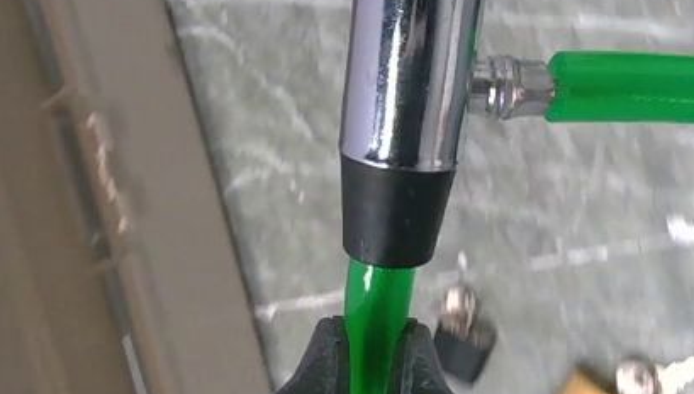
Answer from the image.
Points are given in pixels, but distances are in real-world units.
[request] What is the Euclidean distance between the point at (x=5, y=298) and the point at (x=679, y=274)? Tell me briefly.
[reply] Somewhere around 0.352 meters.
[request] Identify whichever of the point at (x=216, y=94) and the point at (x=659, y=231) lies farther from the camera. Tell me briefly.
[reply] Probably the point at (x=216, y=94).
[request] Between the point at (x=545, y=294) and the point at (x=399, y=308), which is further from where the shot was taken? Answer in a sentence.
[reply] The more distant is the point at (x=545, y=294).
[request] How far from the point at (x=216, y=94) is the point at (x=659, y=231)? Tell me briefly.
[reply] Approximately 0.309 meters.
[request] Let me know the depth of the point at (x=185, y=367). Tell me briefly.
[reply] About 0.460 meters.
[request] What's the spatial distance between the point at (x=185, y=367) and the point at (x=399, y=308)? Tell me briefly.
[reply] About 0.353 meters.
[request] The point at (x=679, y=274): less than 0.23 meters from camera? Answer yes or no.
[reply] No
